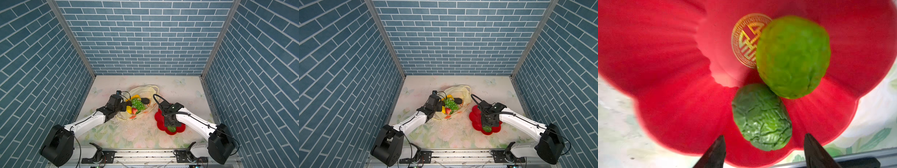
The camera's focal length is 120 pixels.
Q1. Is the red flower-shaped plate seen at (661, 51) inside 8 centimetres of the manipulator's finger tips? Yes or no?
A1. No

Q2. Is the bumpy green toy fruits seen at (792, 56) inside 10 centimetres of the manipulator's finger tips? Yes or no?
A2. Yes

